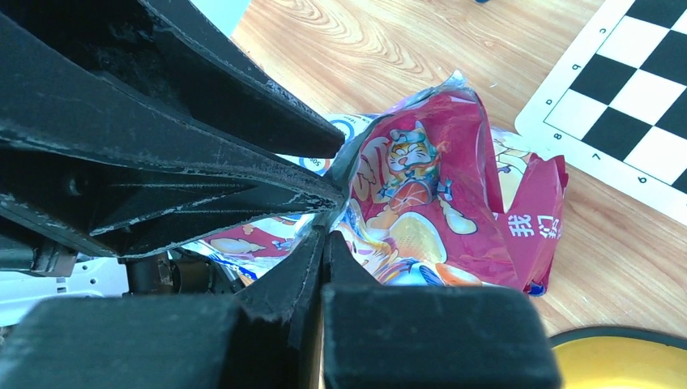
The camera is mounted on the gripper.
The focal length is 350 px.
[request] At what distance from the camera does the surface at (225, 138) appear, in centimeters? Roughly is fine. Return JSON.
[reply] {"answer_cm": 10}
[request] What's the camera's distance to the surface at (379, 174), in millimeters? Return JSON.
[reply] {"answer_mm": 136}
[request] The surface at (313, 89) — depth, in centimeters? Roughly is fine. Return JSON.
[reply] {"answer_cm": 49}
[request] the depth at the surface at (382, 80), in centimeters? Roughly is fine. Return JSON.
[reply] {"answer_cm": 43}
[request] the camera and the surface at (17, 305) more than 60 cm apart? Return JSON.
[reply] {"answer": false}
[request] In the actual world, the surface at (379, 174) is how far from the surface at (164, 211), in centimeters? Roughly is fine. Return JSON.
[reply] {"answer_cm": 8}
